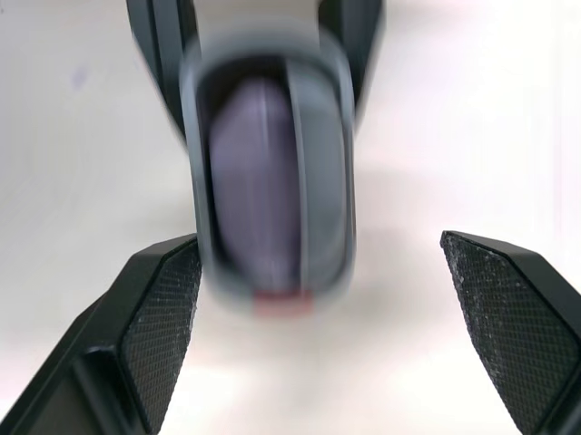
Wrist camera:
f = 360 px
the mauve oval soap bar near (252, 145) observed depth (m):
0.08
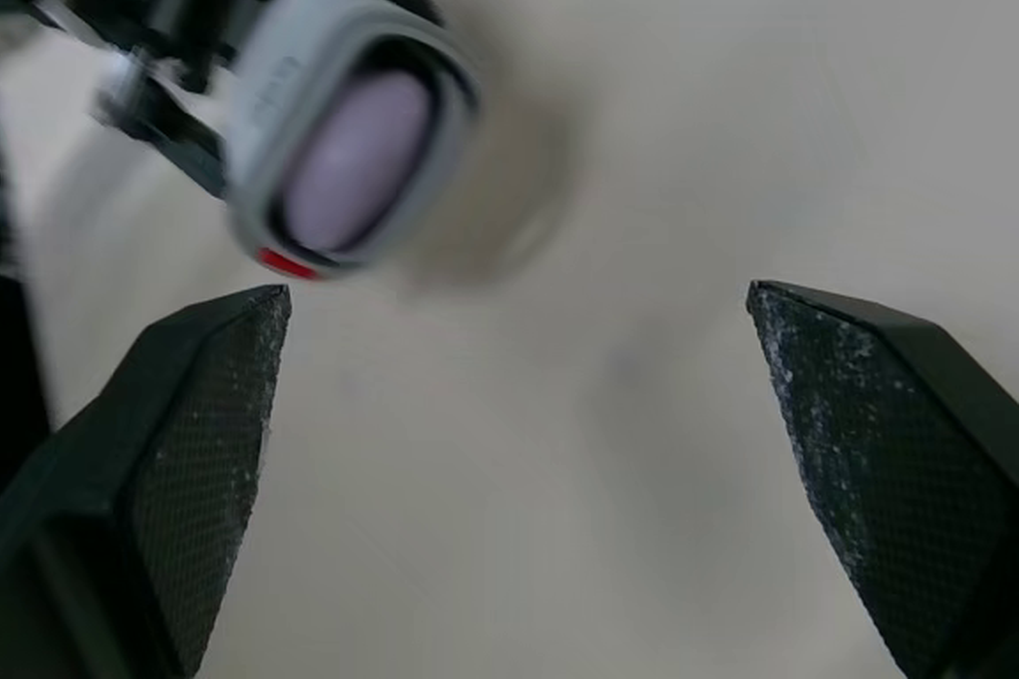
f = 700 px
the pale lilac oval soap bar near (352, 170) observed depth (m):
0.16
